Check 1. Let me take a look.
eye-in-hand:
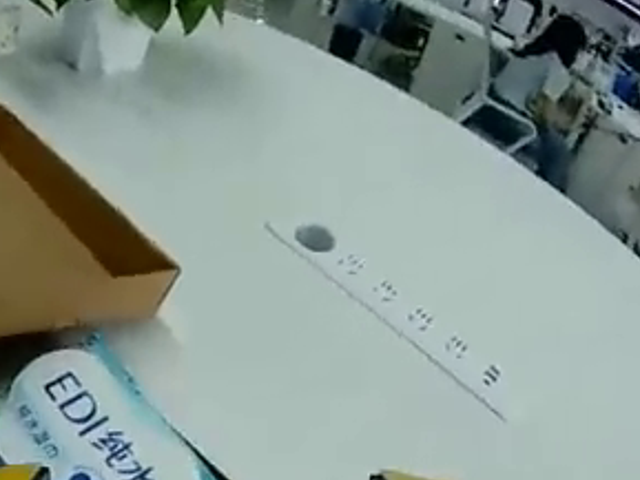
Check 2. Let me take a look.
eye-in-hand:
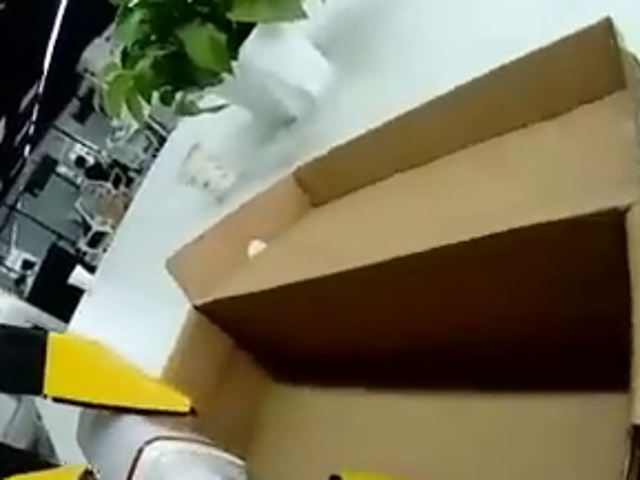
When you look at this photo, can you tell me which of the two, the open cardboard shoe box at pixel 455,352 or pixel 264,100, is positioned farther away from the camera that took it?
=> pixel 264,100
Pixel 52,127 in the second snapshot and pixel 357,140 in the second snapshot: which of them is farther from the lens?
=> pixel 52,127 in the second snapshot
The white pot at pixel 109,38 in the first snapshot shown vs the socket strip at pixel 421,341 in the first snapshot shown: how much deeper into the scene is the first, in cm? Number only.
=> 19.0
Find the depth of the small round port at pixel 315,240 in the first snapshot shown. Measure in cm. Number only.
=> 45.6
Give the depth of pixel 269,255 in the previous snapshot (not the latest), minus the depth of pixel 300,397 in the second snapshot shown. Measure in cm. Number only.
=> 10.2
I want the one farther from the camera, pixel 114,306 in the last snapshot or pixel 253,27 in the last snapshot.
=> pixel 114,306 in the last snapshot
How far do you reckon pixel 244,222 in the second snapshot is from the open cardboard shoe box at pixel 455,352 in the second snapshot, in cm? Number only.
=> 20.6
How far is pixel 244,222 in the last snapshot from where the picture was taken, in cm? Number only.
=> 37.0
